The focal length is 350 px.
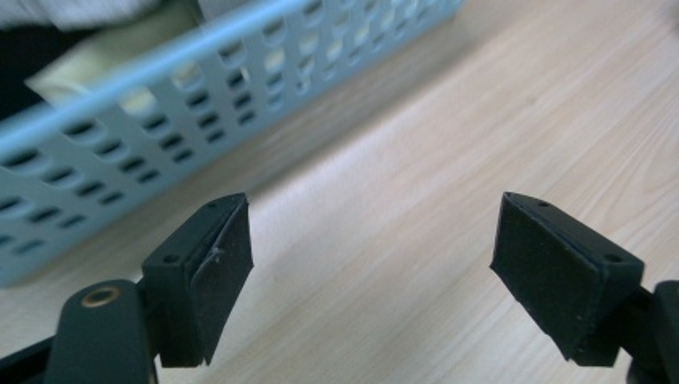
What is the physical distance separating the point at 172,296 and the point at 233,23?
69 mm

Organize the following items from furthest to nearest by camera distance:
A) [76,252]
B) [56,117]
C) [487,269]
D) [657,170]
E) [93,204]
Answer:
[657,170]
[487,269]
[76,252]
[93,204]
[56,117]

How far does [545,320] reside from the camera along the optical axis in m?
0.079

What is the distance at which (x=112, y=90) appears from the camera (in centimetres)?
8.1

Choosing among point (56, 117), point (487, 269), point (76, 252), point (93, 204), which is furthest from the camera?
point (487, 269)

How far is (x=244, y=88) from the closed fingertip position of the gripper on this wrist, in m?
0.064

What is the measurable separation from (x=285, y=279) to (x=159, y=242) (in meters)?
0.058

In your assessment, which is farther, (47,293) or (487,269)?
(487,269)

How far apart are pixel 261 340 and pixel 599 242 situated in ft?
0.423

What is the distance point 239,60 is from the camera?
0.109m

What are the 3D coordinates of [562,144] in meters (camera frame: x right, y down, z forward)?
(0.129, -0.027, 0.199)

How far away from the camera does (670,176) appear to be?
0.670 ft

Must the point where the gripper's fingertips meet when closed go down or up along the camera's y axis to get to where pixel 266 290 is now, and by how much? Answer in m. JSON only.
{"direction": "down", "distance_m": 0.036}

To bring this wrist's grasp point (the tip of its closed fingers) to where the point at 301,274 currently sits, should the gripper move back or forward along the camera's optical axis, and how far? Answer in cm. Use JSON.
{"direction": "forward", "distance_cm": 4.5}

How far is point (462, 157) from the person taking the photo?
0.612 feet

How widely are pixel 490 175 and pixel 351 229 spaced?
8.3 centimetres

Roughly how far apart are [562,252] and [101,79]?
18.2 centimetres

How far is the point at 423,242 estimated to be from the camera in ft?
0.562

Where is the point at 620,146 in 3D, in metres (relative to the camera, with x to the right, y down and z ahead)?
(0.167, -0.027, 0.205)

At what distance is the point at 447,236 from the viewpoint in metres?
0.174

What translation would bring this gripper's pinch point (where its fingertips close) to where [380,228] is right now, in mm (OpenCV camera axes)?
(10, 10, 56)

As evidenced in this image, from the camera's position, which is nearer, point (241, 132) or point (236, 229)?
point (236, 229)

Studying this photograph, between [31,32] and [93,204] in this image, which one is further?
[31,32]

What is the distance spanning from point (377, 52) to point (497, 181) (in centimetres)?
9.4

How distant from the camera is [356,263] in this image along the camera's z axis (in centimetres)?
16.4

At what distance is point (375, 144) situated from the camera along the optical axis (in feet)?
0.592

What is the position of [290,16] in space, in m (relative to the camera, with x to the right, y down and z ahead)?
(-0.015, -0.054, 0.107)
